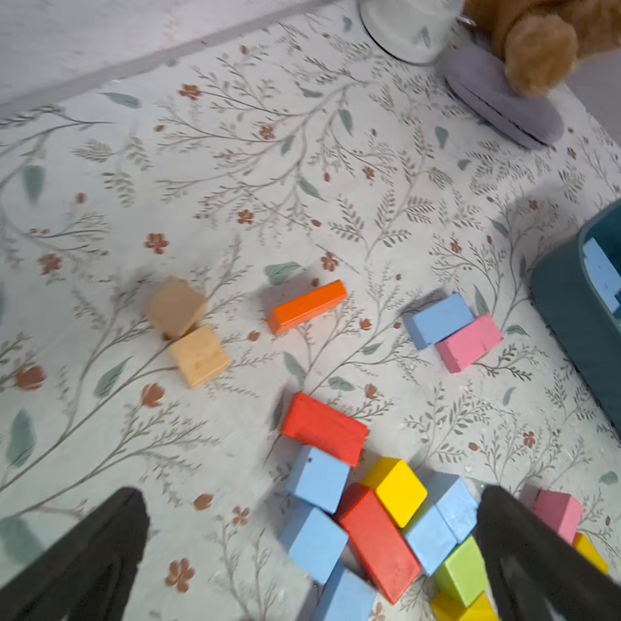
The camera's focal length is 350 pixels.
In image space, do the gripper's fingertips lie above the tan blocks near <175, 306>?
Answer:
No.
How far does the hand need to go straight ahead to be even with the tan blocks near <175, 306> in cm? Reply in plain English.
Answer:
15.2 cm forward.
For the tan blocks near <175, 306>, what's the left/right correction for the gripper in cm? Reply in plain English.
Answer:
It's 9.8 cm left.
